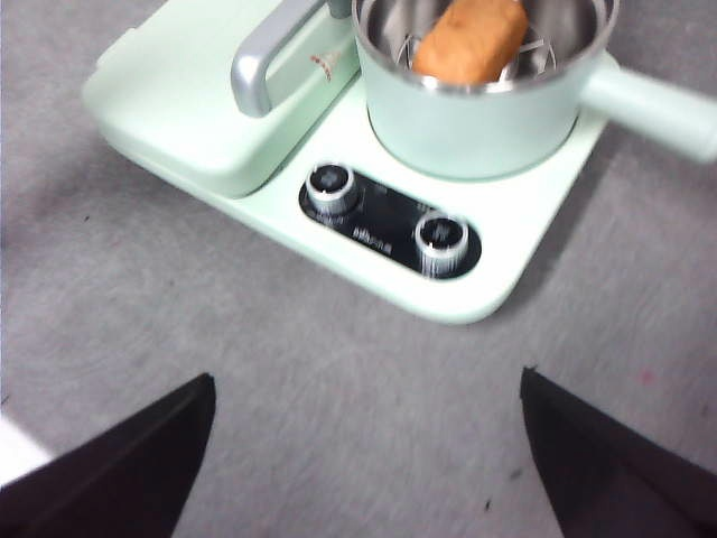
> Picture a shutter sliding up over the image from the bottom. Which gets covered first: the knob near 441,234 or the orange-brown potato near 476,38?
the knob
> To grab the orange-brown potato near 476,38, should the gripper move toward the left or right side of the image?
right
